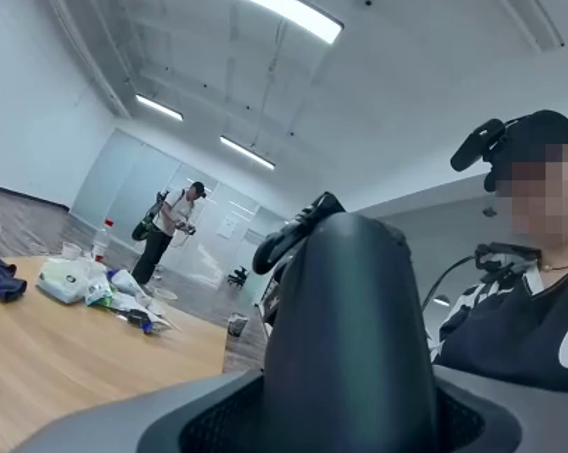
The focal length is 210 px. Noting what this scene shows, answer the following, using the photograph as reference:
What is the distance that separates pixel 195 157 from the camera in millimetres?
5279

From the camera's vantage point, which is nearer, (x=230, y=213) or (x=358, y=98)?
(x=358, y=98)

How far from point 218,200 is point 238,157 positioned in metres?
1.21

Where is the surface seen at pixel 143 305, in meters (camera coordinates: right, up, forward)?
(-0.524, -0.261, 0.698)

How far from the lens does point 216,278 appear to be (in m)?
5.05

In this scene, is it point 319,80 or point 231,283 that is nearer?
point 319,80

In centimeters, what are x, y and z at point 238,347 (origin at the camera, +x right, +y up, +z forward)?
(-67.6, -158.5, 257.7)

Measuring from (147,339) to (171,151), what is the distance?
18.442 ft

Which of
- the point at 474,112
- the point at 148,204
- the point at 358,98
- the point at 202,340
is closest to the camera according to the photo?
the point at 202,340

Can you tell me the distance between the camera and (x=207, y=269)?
5.02 metres

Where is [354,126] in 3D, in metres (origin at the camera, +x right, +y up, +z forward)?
(1.073, 1.671, 3.238)

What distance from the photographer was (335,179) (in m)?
4.97

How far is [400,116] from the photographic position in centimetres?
251.1

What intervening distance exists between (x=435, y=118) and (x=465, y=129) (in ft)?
1.30

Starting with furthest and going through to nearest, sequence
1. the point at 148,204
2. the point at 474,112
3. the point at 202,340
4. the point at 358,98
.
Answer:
the point at 148,204
the point at 358,98
the point at 474,112
the point at 202,340

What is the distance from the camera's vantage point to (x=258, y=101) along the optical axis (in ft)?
13.10

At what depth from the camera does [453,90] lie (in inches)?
67.05

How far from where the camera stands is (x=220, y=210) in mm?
5261

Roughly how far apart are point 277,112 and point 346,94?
1599 mm

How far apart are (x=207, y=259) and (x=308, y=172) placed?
324.6 centimetres

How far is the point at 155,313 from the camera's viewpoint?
0.71 metres

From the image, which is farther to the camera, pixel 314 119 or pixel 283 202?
pixel 283 202

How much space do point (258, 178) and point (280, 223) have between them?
4.206 feet
